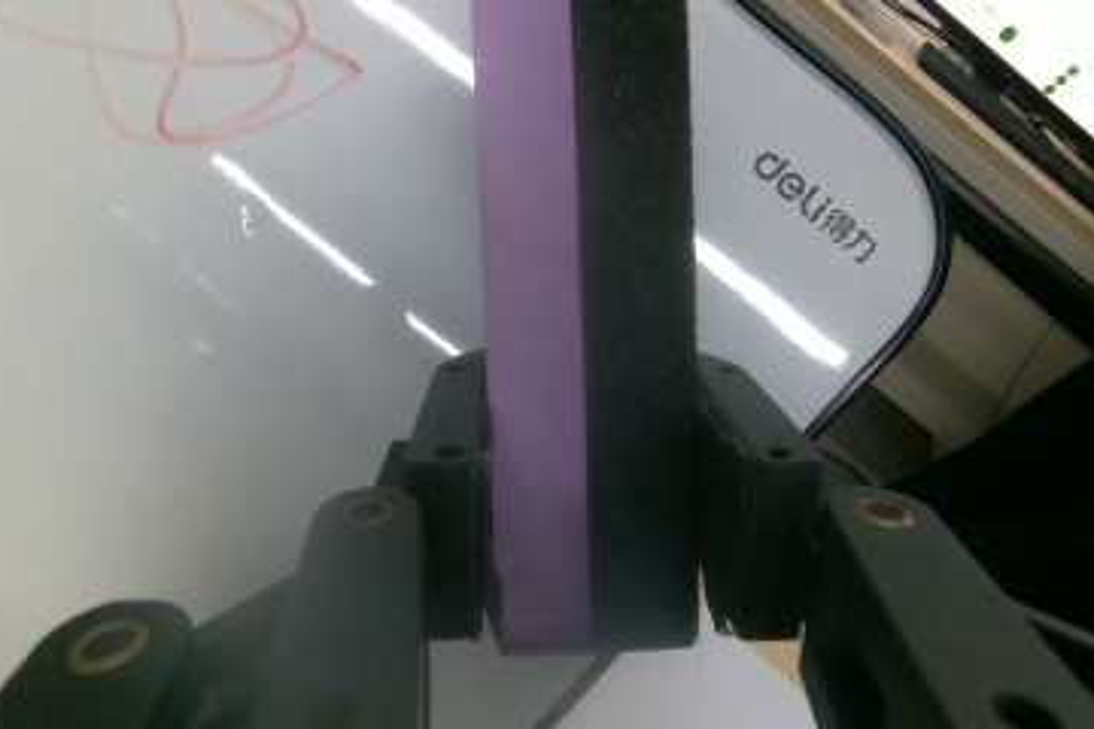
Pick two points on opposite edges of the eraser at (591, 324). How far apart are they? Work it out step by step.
True span ≈ 2.6 cm
Edges: (486, 327), (692, 322)
Span in the image = sqrt((692 - 486)^2 + (327 - 322)^2) = 206 px
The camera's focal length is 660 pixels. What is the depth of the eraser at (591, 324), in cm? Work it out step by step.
Depth = focal length * true span / span in the image = 660 * 2.6 / 206 = 8.3 cm
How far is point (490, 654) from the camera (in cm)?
14.1
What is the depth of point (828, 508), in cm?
7.1
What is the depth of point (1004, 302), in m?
1.19
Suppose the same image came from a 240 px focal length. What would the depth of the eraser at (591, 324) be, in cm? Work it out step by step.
Depth = focal length * true span / span in the image = 240 * 2.6 / 206 = 3.0 cm
